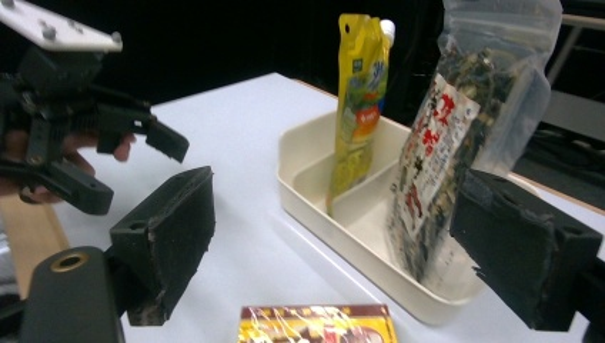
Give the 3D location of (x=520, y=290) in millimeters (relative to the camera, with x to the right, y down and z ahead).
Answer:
(50, 27, 70)

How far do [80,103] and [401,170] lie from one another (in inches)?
11.52

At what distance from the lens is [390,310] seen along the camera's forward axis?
0.905 ft

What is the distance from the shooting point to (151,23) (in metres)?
1.074

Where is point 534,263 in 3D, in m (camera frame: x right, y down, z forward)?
(0.050, 0.020, 0.066)

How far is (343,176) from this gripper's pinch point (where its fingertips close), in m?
0.186

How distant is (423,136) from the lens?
10.49 inches

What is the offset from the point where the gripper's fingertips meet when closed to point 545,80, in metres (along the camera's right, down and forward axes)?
(0.111, -0.051, 0.039)

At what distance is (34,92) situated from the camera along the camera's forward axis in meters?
0.216

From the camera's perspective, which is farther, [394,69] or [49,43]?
[394,69]

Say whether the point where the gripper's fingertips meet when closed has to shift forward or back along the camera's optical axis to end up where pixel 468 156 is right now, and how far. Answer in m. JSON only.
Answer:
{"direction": "forward", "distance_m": 0.087}

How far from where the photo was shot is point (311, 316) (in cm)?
24.5

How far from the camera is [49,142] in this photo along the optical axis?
20.2 centimetres

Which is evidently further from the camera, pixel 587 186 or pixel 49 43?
pixel 587 186

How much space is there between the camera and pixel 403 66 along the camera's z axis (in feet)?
5.032

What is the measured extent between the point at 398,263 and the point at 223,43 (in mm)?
1301

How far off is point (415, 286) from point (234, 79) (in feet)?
4.574

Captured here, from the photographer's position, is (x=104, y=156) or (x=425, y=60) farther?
(x=425, y=60)

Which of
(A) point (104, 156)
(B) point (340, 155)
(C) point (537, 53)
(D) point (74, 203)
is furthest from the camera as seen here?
(A) point (104, 156)

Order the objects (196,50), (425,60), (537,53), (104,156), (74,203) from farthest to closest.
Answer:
(425,60)
(196,50)
(104,156)
(74,203)
(537,53)

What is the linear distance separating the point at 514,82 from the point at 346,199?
17.7cm

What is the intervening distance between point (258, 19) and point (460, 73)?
4.581ft

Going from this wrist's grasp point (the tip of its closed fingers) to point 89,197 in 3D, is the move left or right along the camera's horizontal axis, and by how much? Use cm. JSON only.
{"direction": "left", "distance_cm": 14.1}

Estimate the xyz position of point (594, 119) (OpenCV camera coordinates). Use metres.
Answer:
(1.284, -0.227, 1.354)

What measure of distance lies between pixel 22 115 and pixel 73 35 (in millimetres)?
65

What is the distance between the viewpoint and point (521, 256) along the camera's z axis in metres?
0.070

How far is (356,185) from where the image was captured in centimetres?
33.9
